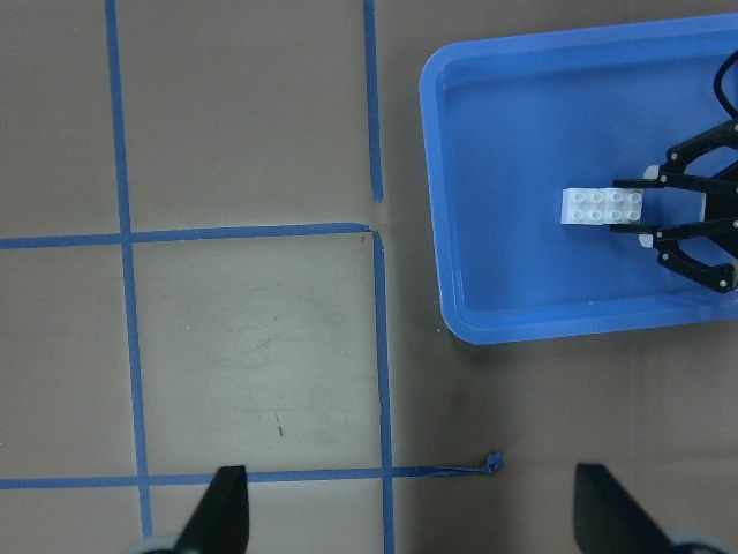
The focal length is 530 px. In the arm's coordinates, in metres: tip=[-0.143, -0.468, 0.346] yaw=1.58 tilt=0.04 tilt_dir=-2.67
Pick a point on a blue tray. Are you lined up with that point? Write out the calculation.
Blue tray: pixel (532, 115)
Spot straight below the gripper: (392, 314)
Offset right in the image ≈ 0.131 m
Offset up in the image ≈ 0.186 m
Image right, in the arm's axes = (cos(yaw), sin(yaw)) = (cos(1.58), sin(1.58)) = (-0.009, 1.000)
Image up, in the arm's axes = (-sin(yaw), cos(yaw)) = (-1.000, -0.009)
Move = offset right × image right + offset up × image up = 0.131 × (-0.009, 1.000) + 0.186 × (-1.000, -0.009) = (-0.187, 0.129) m
Target = tip + move = (-0.143, -0.468) + (-0.187, 0.129) = (-0.330, -0.339) m
Length of the move = √((-0.187)² + 0.129²) = 0.227 m
Lined up (within 0.02 m)? 0.227 ≥ 0.02, so no
